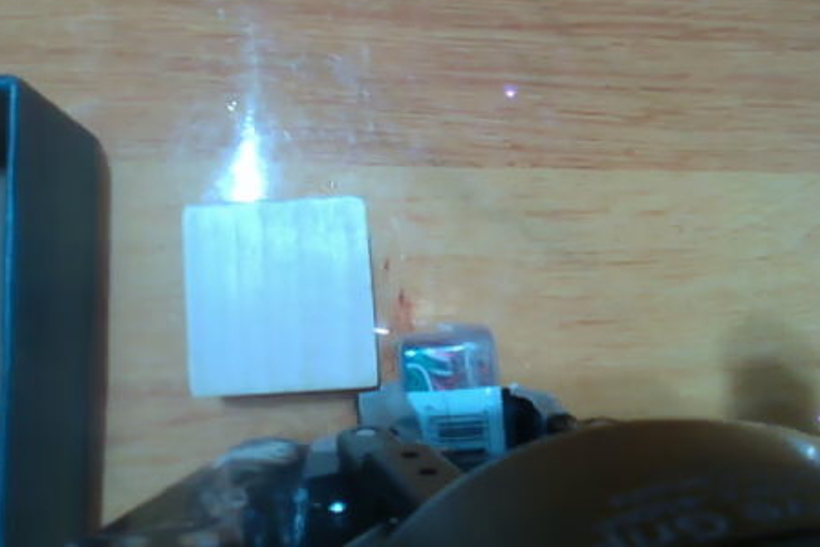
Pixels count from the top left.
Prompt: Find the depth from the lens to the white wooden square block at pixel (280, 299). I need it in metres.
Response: ~0.213 m

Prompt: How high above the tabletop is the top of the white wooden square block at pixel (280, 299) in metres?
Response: ~0.050 m

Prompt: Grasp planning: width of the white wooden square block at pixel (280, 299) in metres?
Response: ~0.047 m

